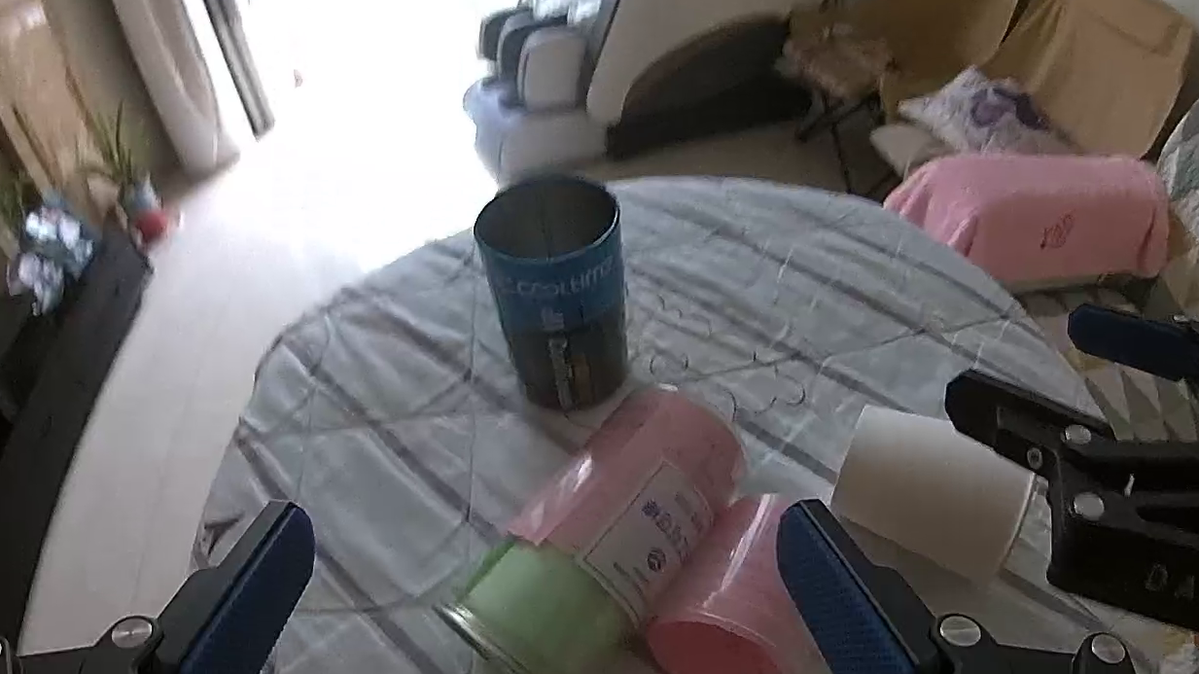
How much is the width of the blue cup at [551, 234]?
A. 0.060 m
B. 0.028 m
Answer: A
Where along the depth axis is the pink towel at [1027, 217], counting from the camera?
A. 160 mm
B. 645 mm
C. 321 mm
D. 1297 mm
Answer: B
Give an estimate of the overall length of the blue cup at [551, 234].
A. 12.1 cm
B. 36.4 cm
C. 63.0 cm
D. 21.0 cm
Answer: A
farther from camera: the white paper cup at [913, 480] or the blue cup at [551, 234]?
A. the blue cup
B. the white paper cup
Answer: A
